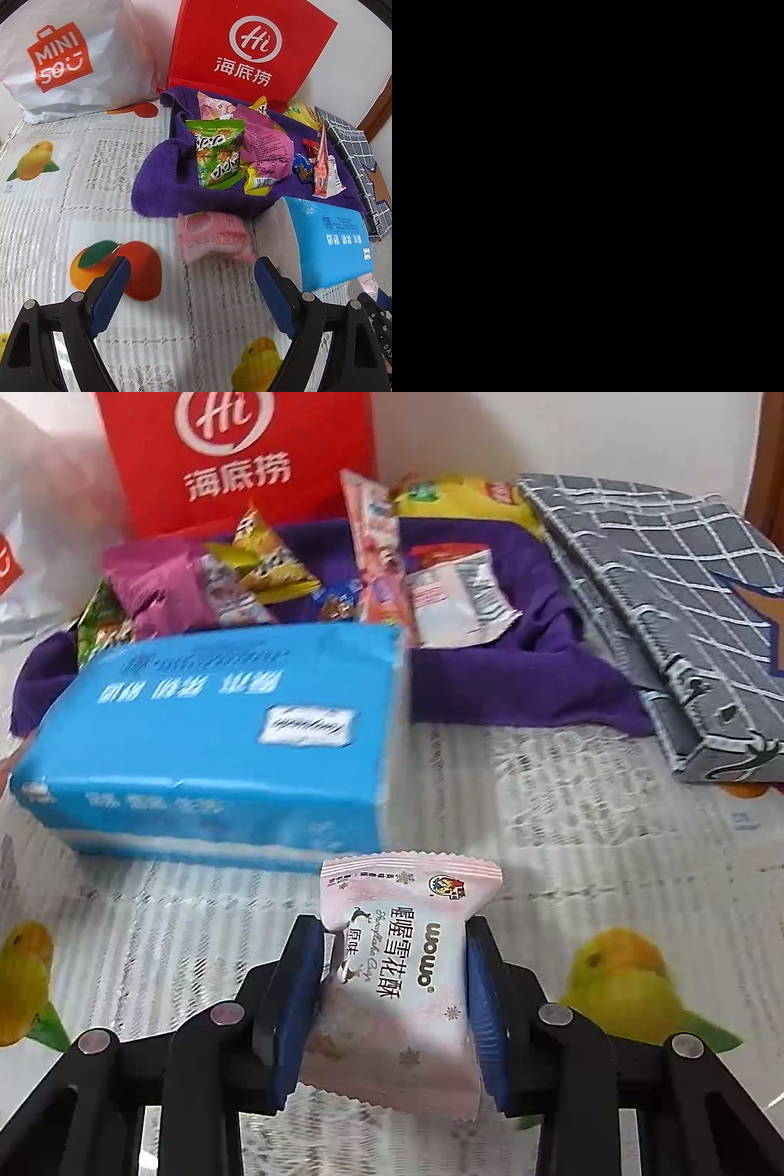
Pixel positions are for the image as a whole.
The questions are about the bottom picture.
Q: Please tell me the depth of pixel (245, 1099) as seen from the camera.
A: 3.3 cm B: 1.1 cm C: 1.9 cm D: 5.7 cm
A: D
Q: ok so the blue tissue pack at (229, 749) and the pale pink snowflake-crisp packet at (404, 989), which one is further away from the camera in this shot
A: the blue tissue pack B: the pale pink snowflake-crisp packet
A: A
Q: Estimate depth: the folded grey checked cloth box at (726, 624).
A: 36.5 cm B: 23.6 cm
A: B
